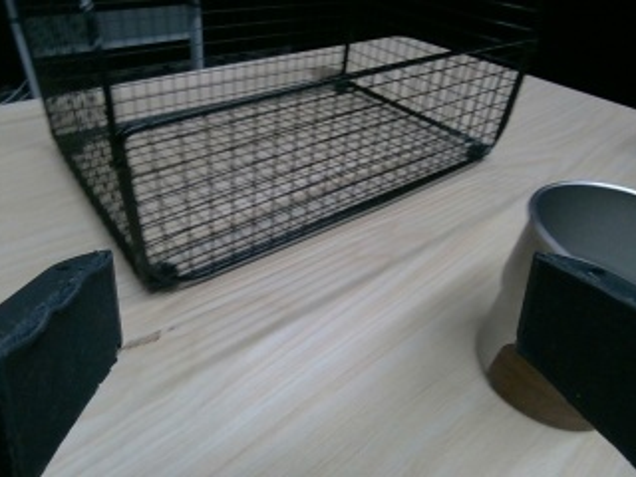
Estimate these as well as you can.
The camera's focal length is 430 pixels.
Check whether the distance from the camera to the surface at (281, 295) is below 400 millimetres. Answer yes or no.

yes

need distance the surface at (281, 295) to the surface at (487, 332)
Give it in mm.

approximately 106 millimetres

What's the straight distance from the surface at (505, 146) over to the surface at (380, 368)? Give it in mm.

approximately 304 millimetres

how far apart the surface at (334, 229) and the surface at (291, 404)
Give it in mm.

approximately 134 millimetres

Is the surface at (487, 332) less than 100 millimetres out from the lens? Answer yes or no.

no

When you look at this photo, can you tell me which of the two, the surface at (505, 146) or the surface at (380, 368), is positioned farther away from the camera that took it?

the surface at (505, 146)

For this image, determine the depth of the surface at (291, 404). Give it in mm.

approximately 189 millimetres

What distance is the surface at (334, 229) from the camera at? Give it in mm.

approximately 294 millimetres

